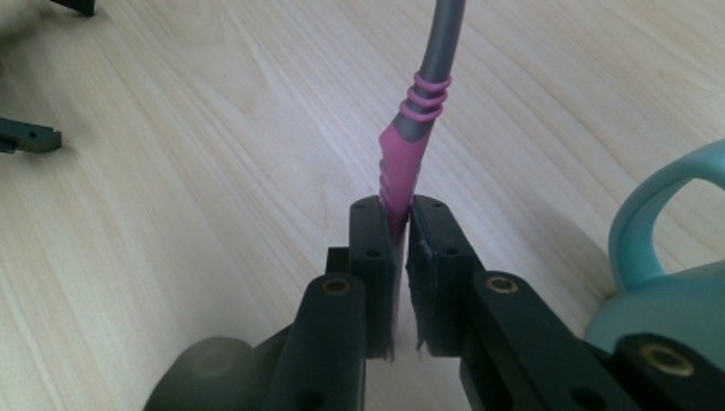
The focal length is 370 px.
(1) What is the distance between the toothbrush seen at [412, 129] and the spot at [200, 334], measured point to point?
Solution: Roughly 6.0 in.
(2) Which lies at the greater depth: the toothbrush seen at [412, 129] or the spot at [200, 334]?
Solution: The spot at [200, 334].
(3) What distance separates the spot at [29, 285] from the camera?
Solution: Roughly 7.7 in.
(4) Can you tell me whether the spot at [488, 71] or the spot at [419, 132] is closer to the camera?
Solution: The spot at [419, 132].
(5) What's the range from the camera to the spot at [241, 50]?
Solution: Roughly 8.8 in.
